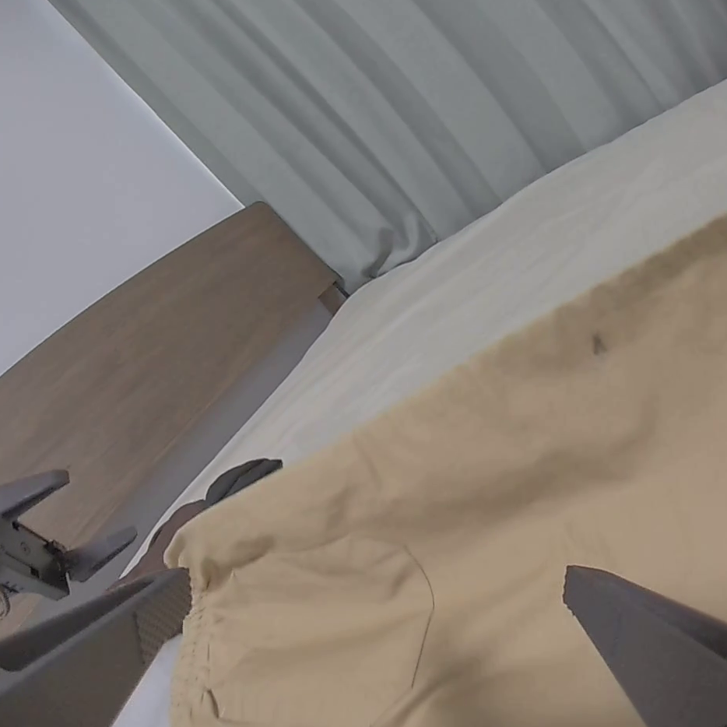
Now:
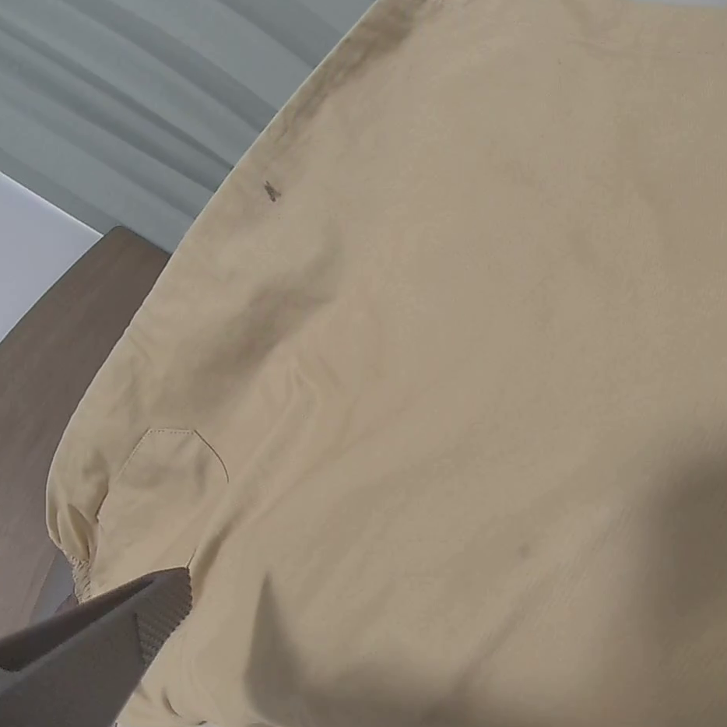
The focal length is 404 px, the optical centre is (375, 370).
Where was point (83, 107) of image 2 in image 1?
[258, 79]
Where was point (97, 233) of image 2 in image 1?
[239, 203]
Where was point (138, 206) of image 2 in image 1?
[287, 189]
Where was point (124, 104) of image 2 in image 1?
[300, 87]
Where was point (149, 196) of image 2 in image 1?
[300, 183]
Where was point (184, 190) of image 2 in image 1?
[339, 188]
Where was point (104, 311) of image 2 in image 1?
[229, 283]
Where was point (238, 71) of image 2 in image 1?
[425, 88]
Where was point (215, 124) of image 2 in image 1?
[386, 132]
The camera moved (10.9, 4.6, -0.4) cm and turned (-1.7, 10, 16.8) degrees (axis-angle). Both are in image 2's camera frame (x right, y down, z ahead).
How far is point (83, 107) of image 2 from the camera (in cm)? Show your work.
Match in image 1: (258, 79)
Lens distortion: too large to triangulate
Estimated depth: about 88.9 cm
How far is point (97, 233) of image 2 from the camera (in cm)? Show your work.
Match in image 1: (239, 203)
Lens distortion: too large to triangulate
Estimated depth: about 117.4 cm
